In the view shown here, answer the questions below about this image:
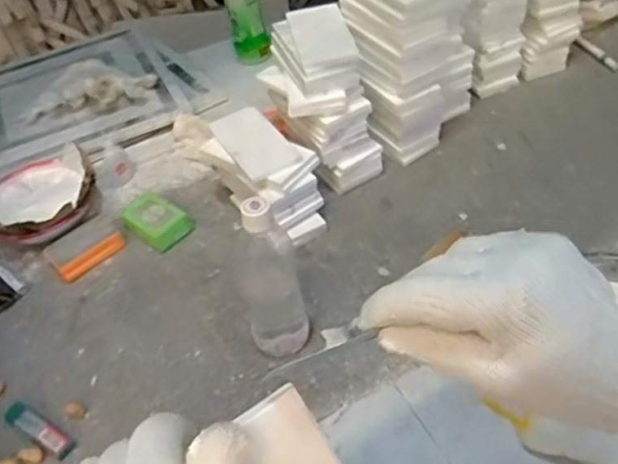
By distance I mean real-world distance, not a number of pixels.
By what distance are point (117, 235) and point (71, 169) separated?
0.153 metres

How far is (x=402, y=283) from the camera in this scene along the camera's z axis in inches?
11.93

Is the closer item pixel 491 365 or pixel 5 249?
pixel 491 365

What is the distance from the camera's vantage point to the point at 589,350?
0.276 metres

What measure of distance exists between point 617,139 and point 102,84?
2.848 ft

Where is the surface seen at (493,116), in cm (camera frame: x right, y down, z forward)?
(30.1, -18.8, 101.9)

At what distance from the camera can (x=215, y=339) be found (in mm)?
765

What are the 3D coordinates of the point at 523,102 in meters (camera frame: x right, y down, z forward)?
(0.359, -0.216, 1.044)

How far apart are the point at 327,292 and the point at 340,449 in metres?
0.221

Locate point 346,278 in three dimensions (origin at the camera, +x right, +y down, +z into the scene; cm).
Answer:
(4.9, 6.1, 81.9)

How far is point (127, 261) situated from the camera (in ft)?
2.920

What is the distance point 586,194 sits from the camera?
859 millimetres

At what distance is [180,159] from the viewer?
3.483ft

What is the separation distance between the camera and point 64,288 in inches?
34.18

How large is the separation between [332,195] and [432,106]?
194 mm

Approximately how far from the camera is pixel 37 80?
1.245 meters

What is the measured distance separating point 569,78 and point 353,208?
1.556 ft

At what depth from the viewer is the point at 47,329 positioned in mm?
814

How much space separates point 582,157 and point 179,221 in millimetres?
586

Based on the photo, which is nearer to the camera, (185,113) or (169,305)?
(169,305)

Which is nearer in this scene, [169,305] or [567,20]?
[169,305]

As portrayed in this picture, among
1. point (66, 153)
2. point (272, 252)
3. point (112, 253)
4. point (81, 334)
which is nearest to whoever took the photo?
point (272, 252)

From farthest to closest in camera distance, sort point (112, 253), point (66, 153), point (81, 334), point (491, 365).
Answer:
point (66, 153) > point (112, 253) > point (81, 334) > point (491, 365)
